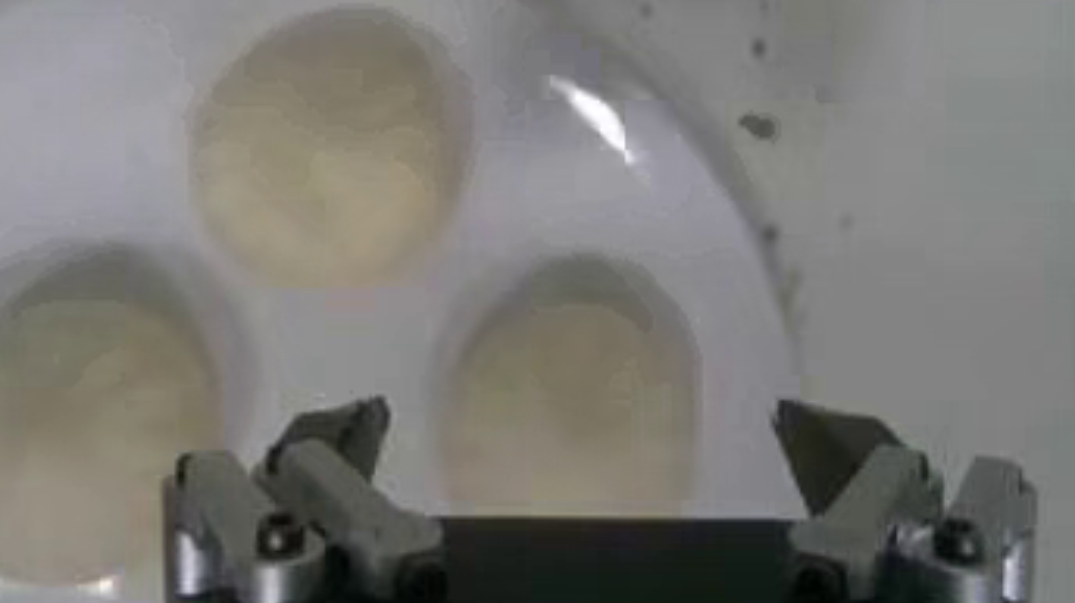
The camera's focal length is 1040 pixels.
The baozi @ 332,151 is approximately 8.5 centimeters in width.
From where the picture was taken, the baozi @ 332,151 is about 32.6 centimeters away.
